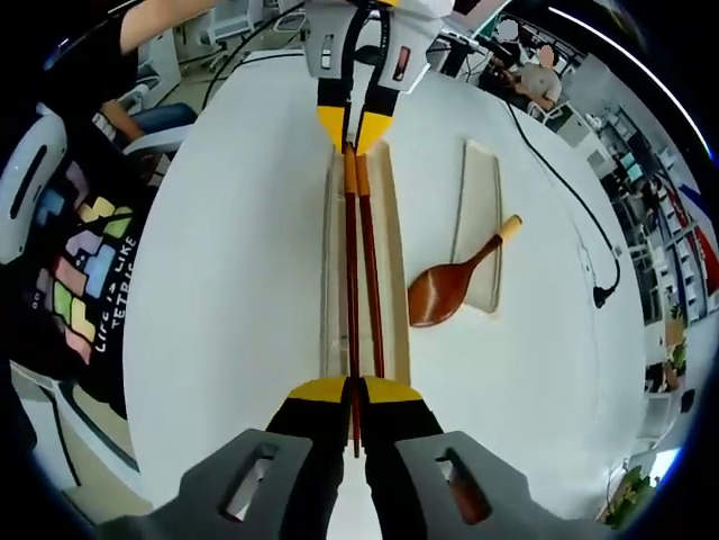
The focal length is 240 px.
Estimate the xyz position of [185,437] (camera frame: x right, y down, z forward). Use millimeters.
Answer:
(-124, 122, 104)

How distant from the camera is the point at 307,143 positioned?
212mm

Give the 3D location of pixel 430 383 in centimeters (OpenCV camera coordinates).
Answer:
(5.5, 8.4, 15.4)

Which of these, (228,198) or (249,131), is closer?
(228,198)

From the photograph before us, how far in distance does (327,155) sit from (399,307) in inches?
6.13

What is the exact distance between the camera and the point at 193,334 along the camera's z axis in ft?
0.440

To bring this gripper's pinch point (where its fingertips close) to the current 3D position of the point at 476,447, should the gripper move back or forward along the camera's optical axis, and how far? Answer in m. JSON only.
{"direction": "back", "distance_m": 0.081}

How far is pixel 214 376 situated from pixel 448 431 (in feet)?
0.579

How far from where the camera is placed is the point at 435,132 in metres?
0.264

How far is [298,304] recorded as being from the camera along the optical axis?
0.517ft

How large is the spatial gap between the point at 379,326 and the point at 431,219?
110 mm

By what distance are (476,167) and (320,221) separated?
215 millimetres

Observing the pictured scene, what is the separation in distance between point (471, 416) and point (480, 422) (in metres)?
0.013

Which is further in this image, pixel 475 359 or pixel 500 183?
pixel 500 183

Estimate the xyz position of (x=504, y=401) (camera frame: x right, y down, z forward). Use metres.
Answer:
(0.132, 0.118, 0.157)

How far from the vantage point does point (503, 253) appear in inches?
8.32

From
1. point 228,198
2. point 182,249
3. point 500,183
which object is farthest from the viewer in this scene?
point 500,183

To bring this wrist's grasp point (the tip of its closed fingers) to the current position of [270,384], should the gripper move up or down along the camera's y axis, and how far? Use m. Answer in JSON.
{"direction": "down", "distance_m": 0.020}

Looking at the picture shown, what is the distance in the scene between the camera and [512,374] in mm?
167

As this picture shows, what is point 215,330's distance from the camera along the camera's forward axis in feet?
0.457

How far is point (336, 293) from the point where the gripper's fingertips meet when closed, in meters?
0.059

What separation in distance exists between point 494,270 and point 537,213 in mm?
156

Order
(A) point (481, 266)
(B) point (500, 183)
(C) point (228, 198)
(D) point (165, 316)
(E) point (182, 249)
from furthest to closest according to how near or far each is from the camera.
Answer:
1. (B) point (500, 183)
2. (A) point (481, 266)
3. (C) point (228, 198)
4. (E) point (182, 249)
5. (D) point (165, 316)

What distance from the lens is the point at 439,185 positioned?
0.225m

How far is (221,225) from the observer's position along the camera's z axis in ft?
0.545

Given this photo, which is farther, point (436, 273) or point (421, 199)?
point (421, 199)

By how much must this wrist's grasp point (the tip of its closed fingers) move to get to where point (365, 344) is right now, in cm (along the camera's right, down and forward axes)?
(-0.5, -0.4, 2.8)
